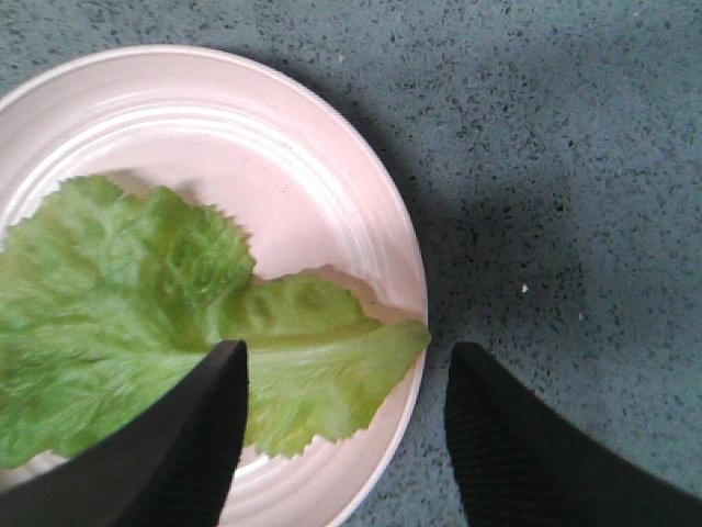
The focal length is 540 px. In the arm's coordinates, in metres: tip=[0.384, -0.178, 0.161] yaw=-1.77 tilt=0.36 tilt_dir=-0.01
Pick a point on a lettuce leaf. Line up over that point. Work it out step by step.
Lettuce leaf: pixel (122, 296)
Going straight down, the gripper lands at: (361, 329)
Error right in the image ≈ -0.089 m
Error up in the image ≈ 0.008 m
Image right, in the arm's axes = (cos(yaw), sin(yaw)) = (cos(-1.77), sin(-1.77)) = (-0.198, -0.980)
Image up, in the arm's axes = (-sin(yaw), cos(yaw)) = (0.980, -0.198)
Move = error right × image right + error up × image up = -0.089 × (-0.198, -0.980) + 0.008 × (0.980, -0.198) = (0.025, 0.086) m
Target = tip + move = (0.384, -0.178) + (0.025, 0.086) = (0.409, -0.092) m
Distance to move = √(0.025² + 0.086²) = 0.090 m
Lined up already (within 0.02 m)? 0.090 ≥ 0.02, so no
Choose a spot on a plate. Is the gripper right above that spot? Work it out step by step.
Plate: pixel (218, 122)
Going straight down, the gripper lands at: (361, 329)
Error right in the image ≈ -0.059 m
Error up in the image ≈ 0.078 m
Image right, in the arm's axes = (cos(yaw), sin(yaw)) = (cos(-1.77), sin(-1.77)) = (-0.198, -0.980)
Image up, in the arm's axes = (-sin(yaw), cos(yaw)) = (0.980, -0.198)
Move = error right × image right + error up × image up = -0.059 × (-0.198, -0.980) + 0.078 × (0.980, -0.198) = (0.088, 0.042) m
Target = tip + move = (0.384, -0.178) + (0.088, 0.042) = (0.472, -0.136) m
Distance to move = √(0.088² + 0.042²) = 0.098 m
Lined up (within 0.02 m)? 0.098 ≥ 0.02, so no
